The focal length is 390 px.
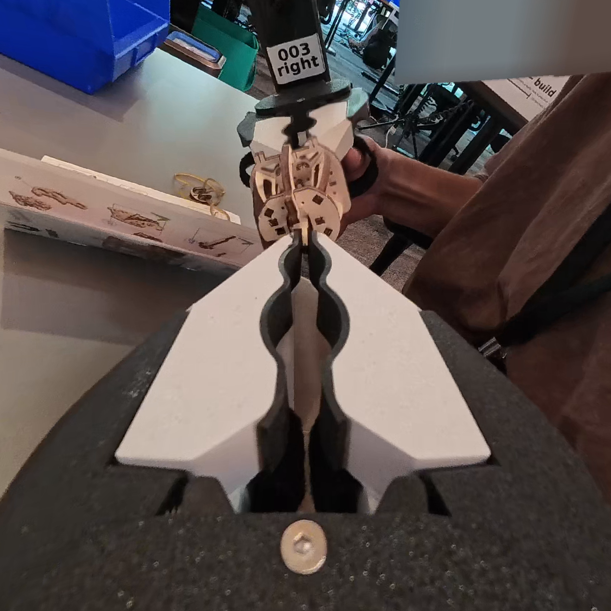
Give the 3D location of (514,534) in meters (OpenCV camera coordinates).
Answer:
(0.029, 0.032, 0.057)

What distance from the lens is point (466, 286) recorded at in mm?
342

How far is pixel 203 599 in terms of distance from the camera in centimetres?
4.8

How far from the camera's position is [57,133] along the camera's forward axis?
33.0cm

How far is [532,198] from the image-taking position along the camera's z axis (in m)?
0.308

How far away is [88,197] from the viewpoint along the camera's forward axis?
20.3 centimetres

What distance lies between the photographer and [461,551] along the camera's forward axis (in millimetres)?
52

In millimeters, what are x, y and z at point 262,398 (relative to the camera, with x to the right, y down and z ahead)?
(-8, 17, 76)

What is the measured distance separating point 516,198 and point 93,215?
31.3cm

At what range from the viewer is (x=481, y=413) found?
0.239 feet

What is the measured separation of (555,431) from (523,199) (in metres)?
0.298

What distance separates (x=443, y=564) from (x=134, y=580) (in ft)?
0.124

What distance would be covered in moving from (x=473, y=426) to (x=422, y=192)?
32.8 cm

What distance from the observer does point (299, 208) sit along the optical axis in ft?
0.495

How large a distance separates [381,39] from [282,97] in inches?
218.78

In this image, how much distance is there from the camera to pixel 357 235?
6.077ft

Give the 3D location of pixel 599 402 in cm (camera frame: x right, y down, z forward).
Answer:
(17.1, 5.5, 22.8)

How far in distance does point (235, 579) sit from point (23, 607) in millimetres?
24
